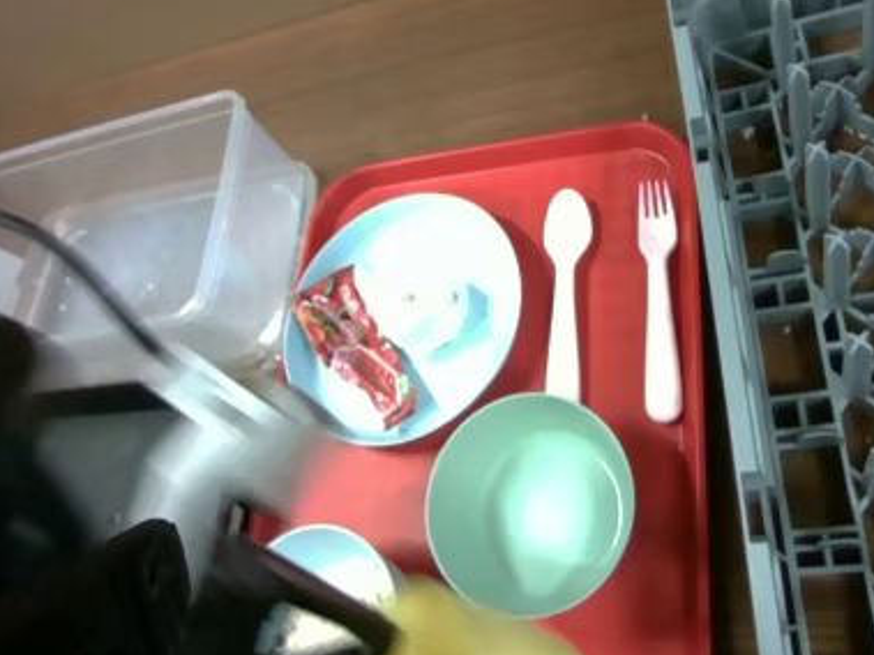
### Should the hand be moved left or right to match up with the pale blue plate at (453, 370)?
left

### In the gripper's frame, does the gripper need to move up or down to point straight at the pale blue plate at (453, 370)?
down

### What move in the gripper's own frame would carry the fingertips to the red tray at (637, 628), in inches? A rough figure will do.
right 2, down 10 and forward 8

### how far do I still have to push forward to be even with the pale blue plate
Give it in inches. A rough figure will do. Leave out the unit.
14

